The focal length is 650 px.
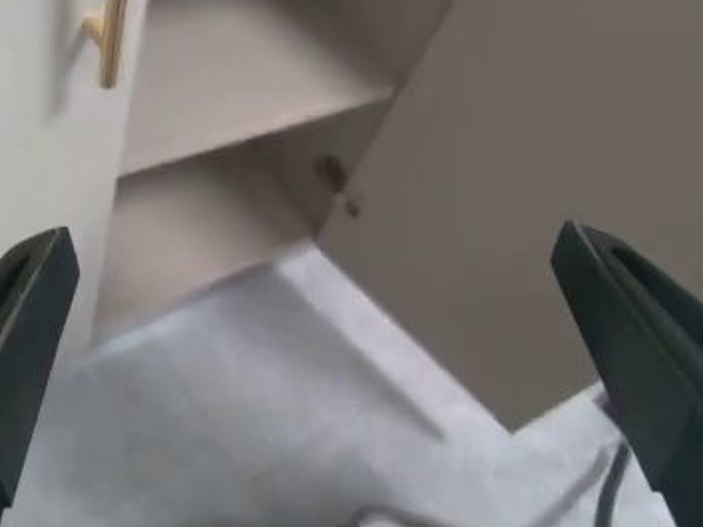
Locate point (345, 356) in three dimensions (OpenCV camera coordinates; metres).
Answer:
(-0.011, 0.142, 0.993)

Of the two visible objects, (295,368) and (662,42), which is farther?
(295,368)

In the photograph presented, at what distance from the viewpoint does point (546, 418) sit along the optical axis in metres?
1.101

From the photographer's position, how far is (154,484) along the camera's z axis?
0.769m

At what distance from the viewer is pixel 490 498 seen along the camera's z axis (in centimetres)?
97.3

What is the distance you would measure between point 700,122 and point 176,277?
57.1 cm

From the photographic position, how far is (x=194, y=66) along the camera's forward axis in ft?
2.059

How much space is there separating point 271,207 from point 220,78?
30.7cm

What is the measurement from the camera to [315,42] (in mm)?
735

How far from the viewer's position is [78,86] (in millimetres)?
398

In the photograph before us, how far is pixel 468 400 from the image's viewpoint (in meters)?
1.045

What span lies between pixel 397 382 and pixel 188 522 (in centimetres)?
38.4

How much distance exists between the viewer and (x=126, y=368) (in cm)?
83.0

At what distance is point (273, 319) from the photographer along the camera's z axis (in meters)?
0.973

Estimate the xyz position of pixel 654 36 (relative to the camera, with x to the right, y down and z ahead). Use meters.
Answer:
(0.248, -0.188, 0.570)

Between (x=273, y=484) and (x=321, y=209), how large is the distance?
0.372 m

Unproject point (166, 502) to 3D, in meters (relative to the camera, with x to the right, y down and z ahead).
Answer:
(-0.226, 0.292, 0.765)

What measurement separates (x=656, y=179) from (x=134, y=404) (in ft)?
2.107

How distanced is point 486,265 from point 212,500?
44.1cm

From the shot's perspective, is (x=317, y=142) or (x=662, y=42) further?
(x=317, y=142)
